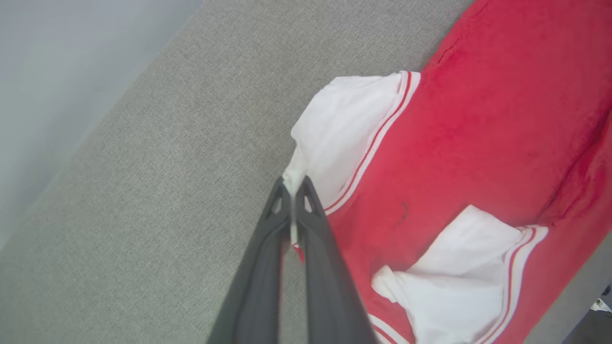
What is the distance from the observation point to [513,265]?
0.185 meters

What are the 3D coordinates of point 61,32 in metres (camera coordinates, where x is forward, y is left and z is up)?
(0.271, 0.306, 0.164)

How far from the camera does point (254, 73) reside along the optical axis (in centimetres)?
22.6

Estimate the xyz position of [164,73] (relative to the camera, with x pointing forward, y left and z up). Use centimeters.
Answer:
(24.0, 14.8, 9.4)

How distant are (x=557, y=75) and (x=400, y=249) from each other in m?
0.223

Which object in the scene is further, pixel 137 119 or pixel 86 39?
pixel 86 39

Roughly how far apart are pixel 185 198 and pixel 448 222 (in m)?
0.238

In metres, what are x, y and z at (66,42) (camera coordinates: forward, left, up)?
(0.283, 0.312, 0.157)

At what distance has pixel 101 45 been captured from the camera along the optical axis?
1.039ft

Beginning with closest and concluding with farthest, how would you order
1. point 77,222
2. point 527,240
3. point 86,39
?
1. point 527,240
2. point 77,222
3. point 86,39

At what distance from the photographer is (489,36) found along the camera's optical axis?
0.690 ft

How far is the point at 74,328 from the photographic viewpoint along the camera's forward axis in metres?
0.213

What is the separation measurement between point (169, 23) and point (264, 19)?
0.747ft

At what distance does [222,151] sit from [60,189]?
7.46 inches

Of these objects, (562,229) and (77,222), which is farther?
(77,222)

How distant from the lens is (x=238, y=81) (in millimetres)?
226

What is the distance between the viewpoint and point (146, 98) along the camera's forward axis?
0.239 metres

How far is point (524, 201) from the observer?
0.199 m

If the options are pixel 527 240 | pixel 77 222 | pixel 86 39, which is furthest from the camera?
pixel 86 39

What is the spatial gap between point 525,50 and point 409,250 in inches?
8.54

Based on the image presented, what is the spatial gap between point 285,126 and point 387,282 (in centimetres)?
15.7

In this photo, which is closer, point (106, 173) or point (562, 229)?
point (562, 229)

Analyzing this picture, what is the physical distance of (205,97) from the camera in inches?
8.98
